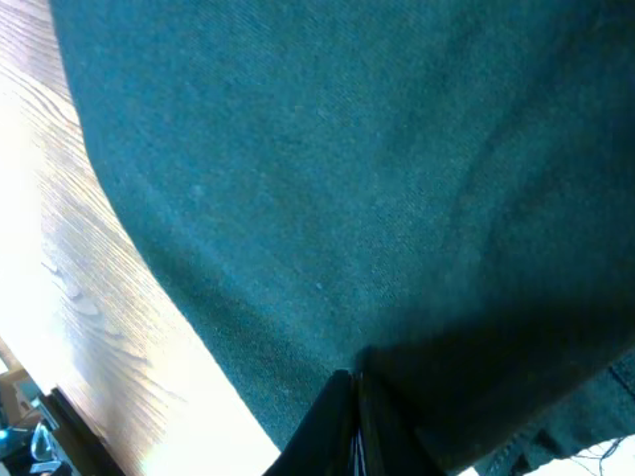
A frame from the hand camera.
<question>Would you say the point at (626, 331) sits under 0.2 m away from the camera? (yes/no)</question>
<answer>yes</answer>
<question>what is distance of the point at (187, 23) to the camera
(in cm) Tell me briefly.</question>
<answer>The depth of the point at (187, 23) is 15.5 cm.</answer>
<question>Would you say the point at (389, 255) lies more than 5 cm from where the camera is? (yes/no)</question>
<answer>yes</answer>
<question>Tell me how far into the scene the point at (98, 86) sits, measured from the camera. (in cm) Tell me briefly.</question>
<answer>The depth of the point at (98, 86) is 18.7 cm.</answer>
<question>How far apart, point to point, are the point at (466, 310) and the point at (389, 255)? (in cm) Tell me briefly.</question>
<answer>The 3D distance between the point at (466, 310) and the point at (389, 255) comes to 2.7 cm.</answer>
